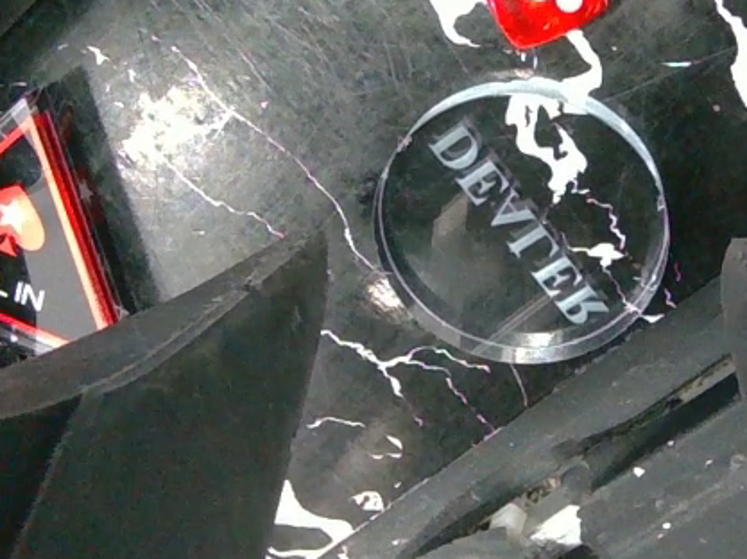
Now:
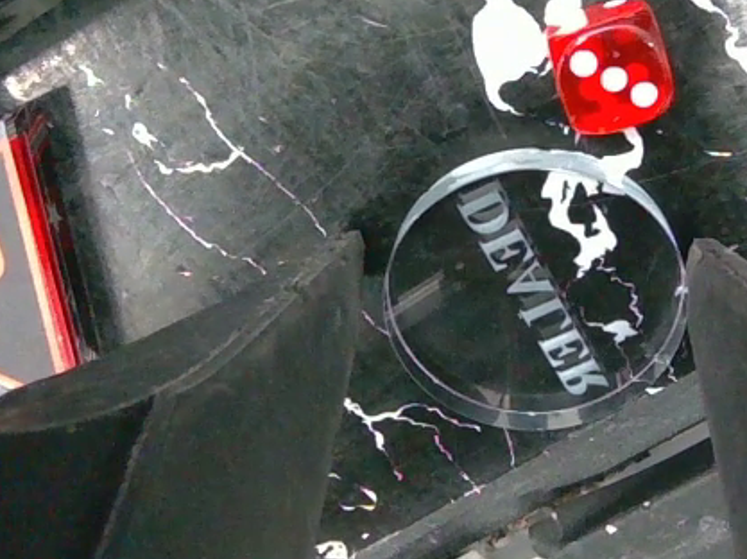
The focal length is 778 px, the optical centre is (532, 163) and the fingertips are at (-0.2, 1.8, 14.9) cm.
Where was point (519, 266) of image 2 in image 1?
[497, 197]
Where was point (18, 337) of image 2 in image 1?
[65, 301]
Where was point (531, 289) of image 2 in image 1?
[513, 219]
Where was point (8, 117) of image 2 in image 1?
[28, 95]
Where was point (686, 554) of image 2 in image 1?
[721, 497]
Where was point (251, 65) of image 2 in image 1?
[230, 28]
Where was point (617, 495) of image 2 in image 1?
[644, 438]
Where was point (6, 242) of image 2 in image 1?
[43, 213]
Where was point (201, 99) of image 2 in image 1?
[192, 65]
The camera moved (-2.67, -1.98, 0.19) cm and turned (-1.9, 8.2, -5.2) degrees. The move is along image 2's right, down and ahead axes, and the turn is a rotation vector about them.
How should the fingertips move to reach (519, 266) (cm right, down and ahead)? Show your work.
Same point in image 1: (497, 197)
Lens distortion: small
Corrected for the turn = (497, 197) rotated by (1.9, -8.2, 5.2) degrees = (382, 163)
Shift in x = 382 − 519 = -137 px
Pixels from centre = 382 − 532 = -150 px
Depth = (focal length × move right − pixels from centre × move ahead) ÷ shift = (778 × (-2.67) − (-150) × 0.19) ÷ (-137) = (-2077.26 − (-28.5)) ÷ (-137) = -2048.76 ÷ (-137) = 15.0 cm
Right of the camera = (x − centre x) × depth ÷ focal length = (519 − 532) × 15.0 ÷ 778 = -0.3 cm
Down from the camera = (y − centre y) × depth ÷ focal length = (266 − 163) × 15.0 ÷ 778 = 2.0 cm
Offset = (right, down, depth) − fingertips = (-0.3, 2.0, 15.0) − (-0.2, 1.8, 14.9) = (-0.1, 0.2, 0.1) cm
Would the fingertips close on that exact spot? yes
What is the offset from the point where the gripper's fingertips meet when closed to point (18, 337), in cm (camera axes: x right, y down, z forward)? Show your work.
Same point in image 1: (65, 301)
Lens distortion: small
Corrected for the turn = (65, 301) rotated by (1.9, -8.2, 5.2) degrees = (-110, 235)
Shift in x = -110 − 18 = -128 px
Pixels from centre = -110 − 532 = -642 px
Depth = (focal length × move right − pixels from centre × move ahead) ÷ shift = (778 × (-2.67) − (-642) × 0.19) ÷ (-128) = (-2077.26 − (-121.98)) ÷ (-128) = -1955.28 ÷ (-128) = 15.3 cm
Right of the camera ≈ -10.3 cm
Down from the camera ≈ 3.5 cm
Offset = (right, down, depth) − fingertips = (-10.3, 3.5, 15.3) − (-0.2, 1.8, 14.9) = (-10.1, 1.7, 0.4) cm
Would the fingertips close on that exact spot? no
